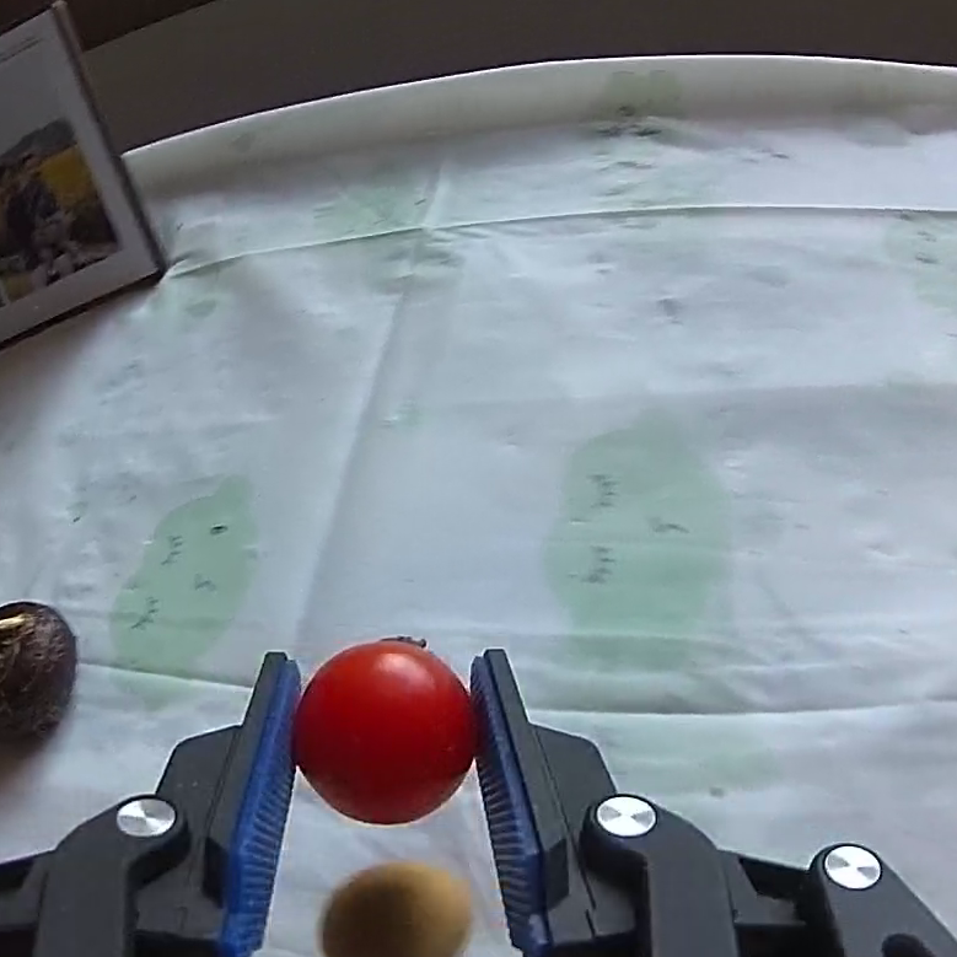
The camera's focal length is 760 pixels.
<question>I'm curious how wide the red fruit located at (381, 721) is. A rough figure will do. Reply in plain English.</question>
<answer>It's about 0.03 meters across.</answer>
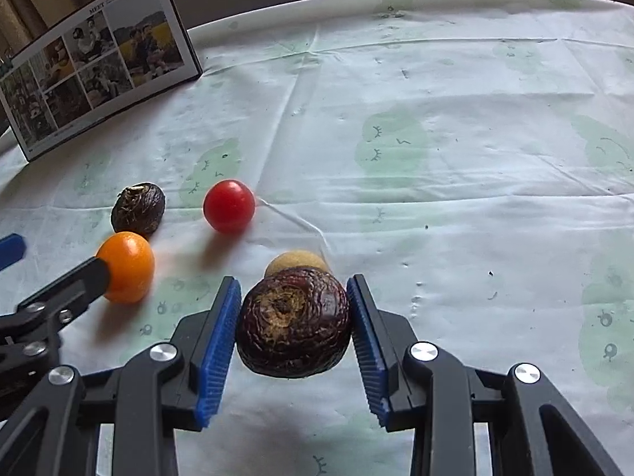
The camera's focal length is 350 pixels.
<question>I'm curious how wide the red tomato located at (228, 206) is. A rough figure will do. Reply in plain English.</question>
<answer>It's about 0.03 meters across.</answer>
